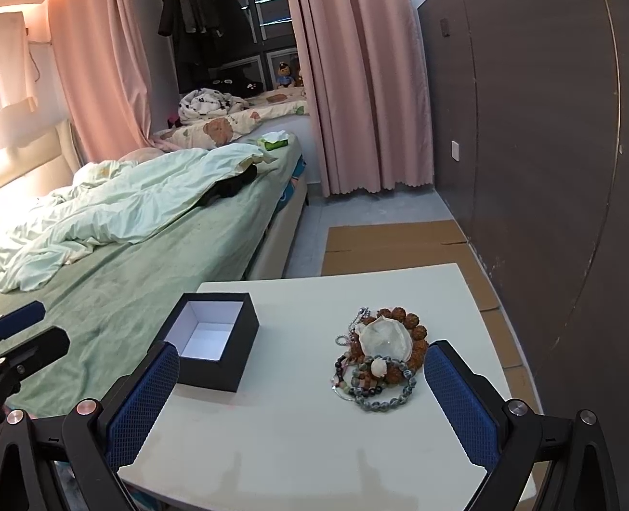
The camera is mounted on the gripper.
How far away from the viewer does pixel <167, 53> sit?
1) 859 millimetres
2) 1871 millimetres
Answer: 2) 1871 millimetres
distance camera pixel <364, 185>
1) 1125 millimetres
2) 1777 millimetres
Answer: 2) 1777 millimetres
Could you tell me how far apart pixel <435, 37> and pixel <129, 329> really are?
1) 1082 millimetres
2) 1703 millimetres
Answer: 2) 1703 millimetres
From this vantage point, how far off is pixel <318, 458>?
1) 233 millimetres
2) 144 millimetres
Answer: 1) 233 millimetres
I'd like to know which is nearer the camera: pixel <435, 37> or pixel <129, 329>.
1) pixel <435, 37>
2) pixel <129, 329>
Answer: 2) pixel <129, 329>
